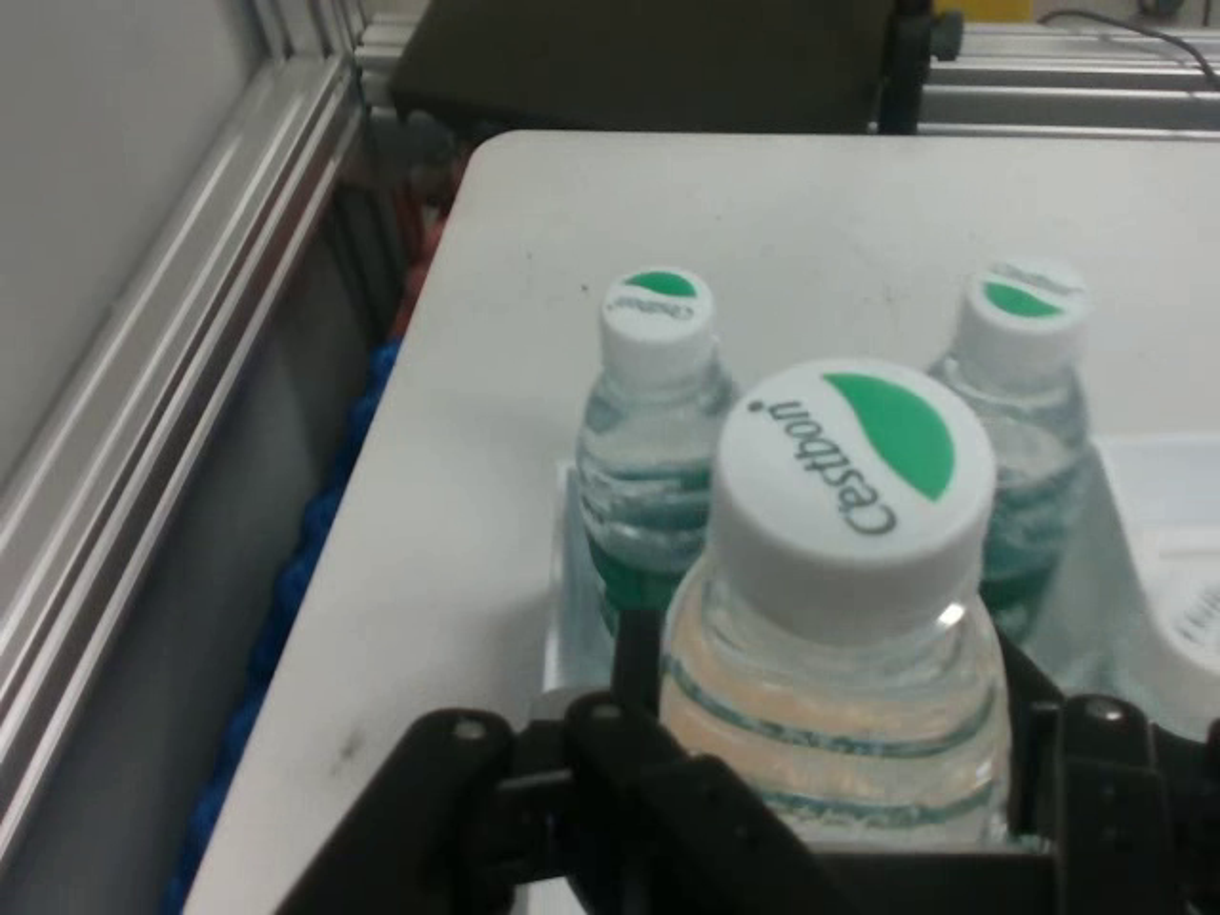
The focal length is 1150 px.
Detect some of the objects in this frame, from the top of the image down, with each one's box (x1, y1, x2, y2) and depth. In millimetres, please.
1. white plastic tray: [1027, 435, 1220, 694], 414 mm
2. white plastic tray: [518, 463, 612, 915], 416 mm

